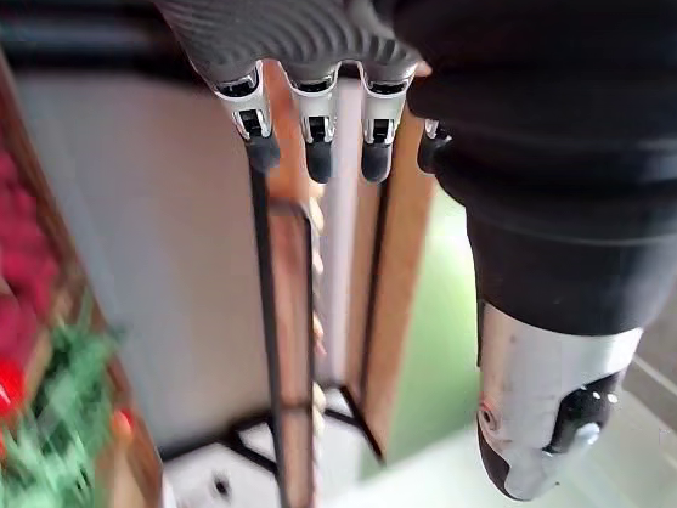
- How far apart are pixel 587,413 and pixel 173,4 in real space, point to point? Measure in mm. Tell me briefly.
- Just about 122mm.
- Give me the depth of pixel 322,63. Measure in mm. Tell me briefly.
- That's 89mm.
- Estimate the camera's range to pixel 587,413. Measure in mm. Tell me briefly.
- Depth: 80mm.
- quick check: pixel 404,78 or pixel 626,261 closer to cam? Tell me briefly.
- Pixel 626,261 is nearer.
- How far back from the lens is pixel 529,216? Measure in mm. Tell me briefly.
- About 60mm from the camera.
